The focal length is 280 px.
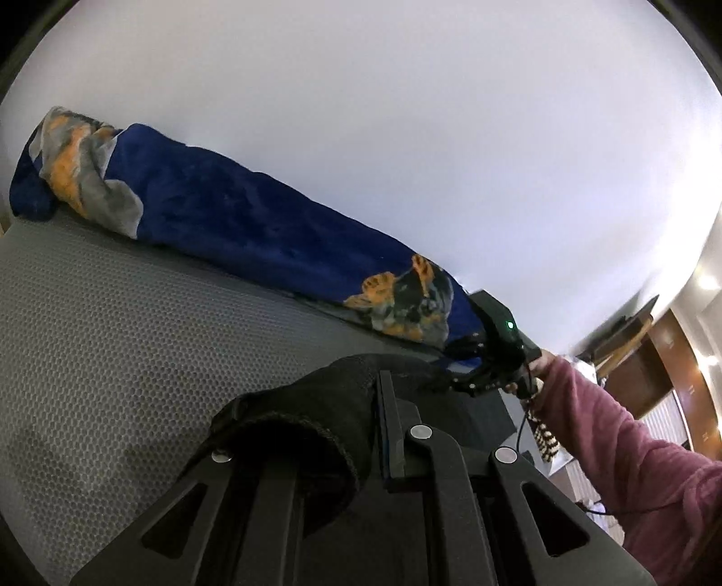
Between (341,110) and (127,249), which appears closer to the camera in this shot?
(127,249)

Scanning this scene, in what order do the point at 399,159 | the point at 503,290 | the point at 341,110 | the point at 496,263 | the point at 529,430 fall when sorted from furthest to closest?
1. the point at 529,430
2. the point at 503,290
3. the point at 496,263
4. the point at 399,159
5. the point at 341,110

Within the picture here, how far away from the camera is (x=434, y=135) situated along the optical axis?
29.6 centimetres

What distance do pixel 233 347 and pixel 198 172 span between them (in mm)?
166

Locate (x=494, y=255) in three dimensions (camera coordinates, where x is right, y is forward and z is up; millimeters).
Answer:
(260, 497, 96)

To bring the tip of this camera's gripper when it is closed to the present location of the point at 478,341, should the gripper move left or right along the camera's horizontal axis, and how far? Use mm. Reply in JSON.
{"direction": "right", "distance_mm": 163}

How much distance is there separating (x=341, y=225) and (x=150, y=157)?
0.21 metres

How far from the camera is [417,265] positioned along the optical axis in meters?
0.38

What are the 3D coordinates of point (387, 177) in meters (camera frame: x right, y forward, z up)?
(0.033, 0.333, 0.164)

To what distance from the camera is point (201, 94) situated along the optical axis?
191mm

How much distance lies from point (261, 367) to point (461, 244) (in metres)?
0.38

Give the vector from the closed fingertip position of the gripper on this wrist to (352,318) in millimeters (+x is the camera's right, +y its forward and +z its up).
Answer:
(-13, 250, 16)

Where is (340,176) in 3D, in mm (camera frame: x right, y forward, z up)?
(-27, 316, 158)

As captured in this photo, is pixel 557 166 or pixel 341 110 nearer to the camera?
pixel 341 110

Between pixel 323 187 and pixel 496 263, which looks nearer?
pixel 323 187

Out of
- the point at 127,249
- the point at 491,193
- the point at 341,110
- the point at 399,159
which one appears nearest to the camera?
the point at 127,249

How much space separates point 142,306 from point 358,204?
28.4cm

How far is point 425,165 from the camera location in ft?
1.08

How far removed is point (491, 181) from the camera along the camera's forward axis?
1.193 feet

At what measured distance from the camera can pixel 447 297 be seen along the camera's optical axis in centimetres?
43.6

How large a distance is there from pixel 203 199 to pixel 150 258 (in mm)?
83

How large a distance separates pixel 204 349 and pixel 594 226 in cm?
80.2

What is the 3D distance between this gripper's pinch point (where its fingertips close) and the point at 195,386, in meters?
0.15

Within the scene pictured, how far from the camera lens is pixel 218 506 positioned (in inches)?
1.75

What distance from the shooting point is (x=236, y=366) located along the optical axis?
0.23 meters

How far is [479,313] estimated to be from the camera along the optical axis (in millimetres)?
310

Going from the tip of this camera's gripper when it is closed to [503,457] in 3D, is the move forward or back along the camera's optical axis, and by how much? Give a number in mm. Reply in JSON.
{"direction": "back", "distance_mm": 68}
